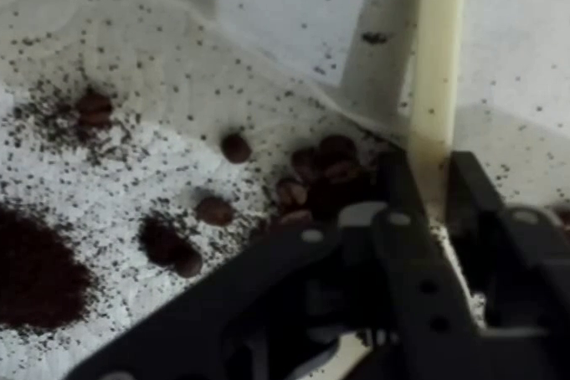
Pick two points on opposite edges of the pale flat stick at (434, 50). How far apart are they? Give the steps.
Real span ≈ 1.2 cm
Opposite edges: (413, 49), (460, 52)
Apparent span = √((460 - 413)² + (52 - 49)²) = 47 px
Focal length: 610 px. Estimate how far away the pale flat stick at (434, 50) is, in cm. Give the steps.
Depth = focal length × real span / apparent span = 610 × 1.2 / 47 = 15.6 cm
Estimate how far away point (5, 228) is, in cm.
18.0
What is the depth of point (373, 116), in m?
0.170
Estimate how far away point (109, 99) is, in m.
0.165
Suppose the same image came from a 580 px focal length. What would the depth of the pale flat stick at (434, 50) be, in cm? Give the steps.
Depth = focal length × real span / apparent span = 580 × 1.2 / 47 = 14.8 cm
